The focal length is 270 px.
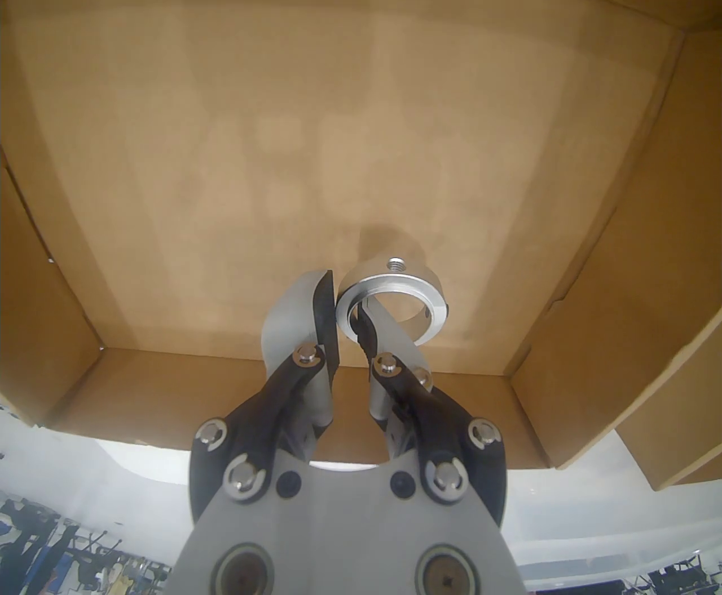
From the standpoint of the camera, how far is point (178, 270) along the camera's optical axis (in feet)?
0.50

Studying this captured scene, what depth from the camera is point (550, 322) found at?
0.16m

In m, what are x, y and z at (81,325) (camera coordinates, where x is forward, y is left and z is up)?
(0.169, 0.178, -0.019)

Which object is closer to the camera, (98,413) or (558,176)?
(558,176)

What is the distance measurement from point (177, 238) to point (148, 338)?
88 millimetres

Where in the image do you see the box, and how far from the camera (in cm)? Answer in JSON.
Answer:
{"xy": [281, 141], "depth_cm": 11.5}

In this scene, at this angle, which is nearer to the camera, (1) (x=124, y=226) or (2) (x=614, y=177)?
(2) (x=614, y=177)

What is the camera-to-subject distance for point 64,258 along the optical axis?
148 millimetres

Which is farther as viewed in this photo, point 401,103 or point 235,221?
point 235,221

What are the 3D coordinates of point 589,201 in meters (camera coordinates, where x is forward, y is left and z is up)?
(0.123, -0.114, 0.046)

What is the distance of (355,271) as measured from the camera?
0.12 meters

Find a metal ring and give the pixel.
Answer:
(389, 280)

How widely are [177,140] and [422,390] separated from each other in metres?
0.14

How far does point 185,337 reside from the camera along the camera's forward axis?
181mm

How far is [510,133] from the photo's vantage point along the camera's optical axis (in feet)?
0.36

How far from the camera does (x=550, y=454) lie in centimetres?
15.0

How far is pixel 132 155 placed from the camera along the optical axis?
118 millimetres

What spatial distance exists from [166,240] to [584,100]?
0.20m

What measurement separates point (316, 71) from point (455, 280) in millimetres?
117
